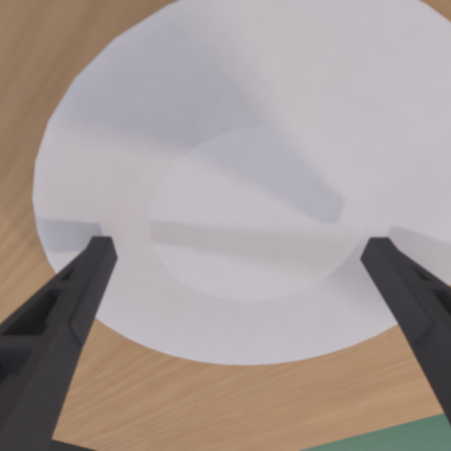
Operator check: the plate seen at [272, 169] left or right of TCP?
right

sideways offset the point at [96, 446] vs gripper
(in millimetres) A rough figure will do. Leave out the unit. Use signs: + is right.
-131

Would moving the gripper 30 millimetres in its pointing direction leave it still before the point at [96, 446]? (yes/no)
no

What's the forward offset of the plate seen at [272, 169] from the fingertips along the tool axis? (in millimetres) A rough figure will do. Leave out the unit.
12

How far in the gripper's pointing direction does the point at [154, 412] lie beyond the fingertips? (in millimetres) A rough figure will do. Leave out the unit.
14

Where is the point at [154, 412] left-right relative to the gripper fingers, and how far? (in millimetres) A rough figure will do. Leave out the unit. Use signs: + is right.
-59

